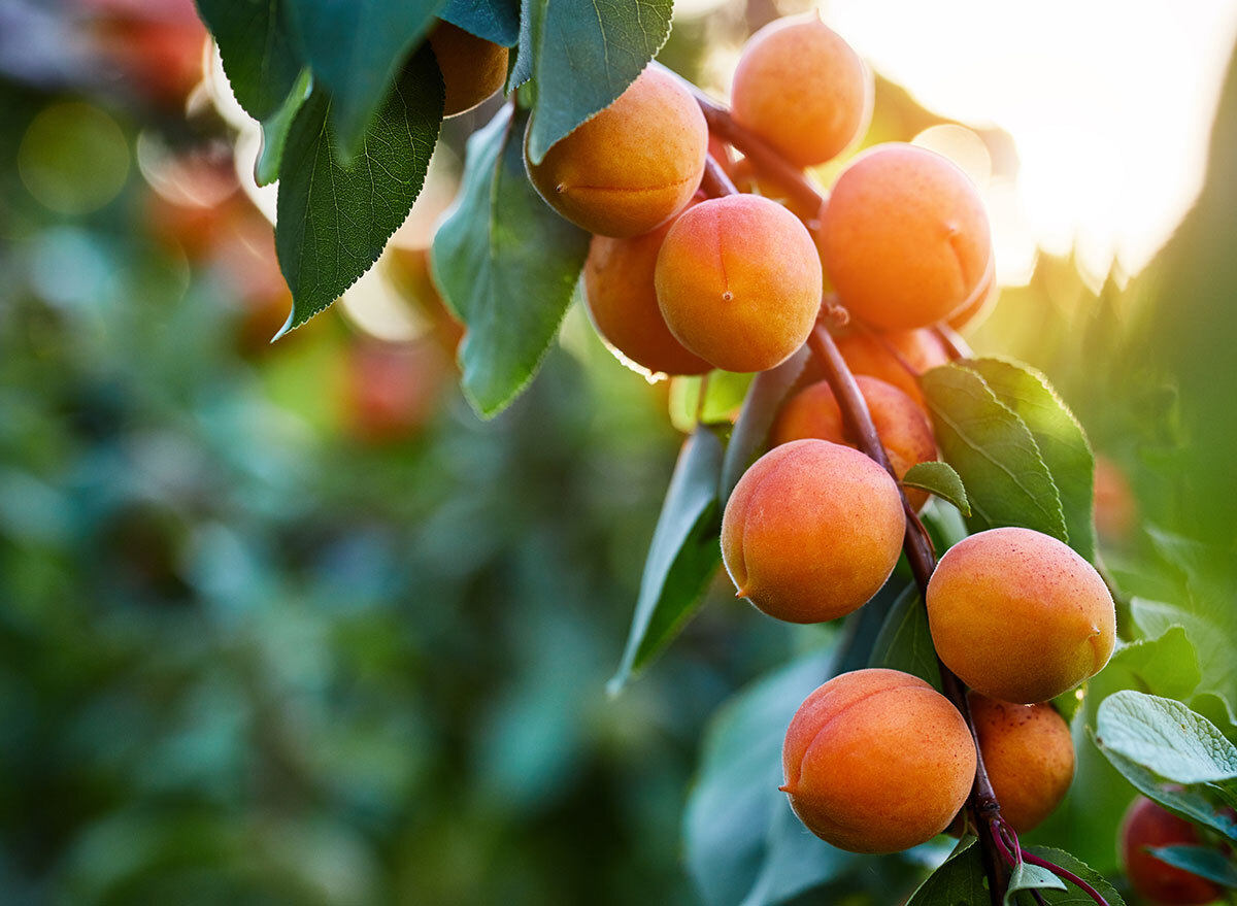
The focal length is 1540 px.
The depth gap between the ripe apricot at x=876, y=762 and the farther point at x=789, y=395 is 7.4 centimetres.
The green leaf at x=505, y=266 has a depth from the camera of 43.9 centimetres.
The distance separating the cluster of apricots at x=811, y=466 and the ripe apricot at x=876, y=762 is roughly 6.8 centimetres.
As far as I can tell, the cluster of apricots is 35.5 centimetres from the camera.
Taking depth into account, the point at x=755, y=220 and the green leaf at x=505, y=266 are 9.6 centimetres apart.
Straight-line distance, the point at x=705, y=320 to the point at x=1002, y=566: 9.0 centimetres.
